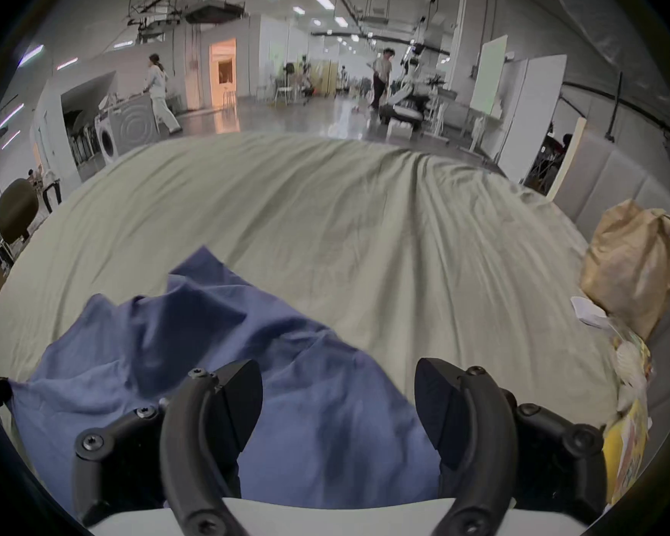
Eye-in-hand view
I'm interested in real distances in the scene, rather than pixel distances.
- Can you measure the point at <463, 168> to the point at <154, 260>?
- 751 mm.
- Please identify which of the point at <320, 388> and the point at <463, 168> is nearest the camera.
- The point at <320, 388>.
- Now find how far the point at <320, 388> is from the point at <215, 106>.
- 7480 mm.
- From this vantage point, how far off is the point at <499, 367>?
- 162 mm.
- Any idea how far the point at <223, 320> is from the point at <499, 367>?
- 269 mm.
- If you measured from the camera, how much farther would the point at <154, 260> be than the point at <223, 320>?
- 48 mm.
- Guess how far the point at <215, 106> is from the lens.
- 4598 mm.
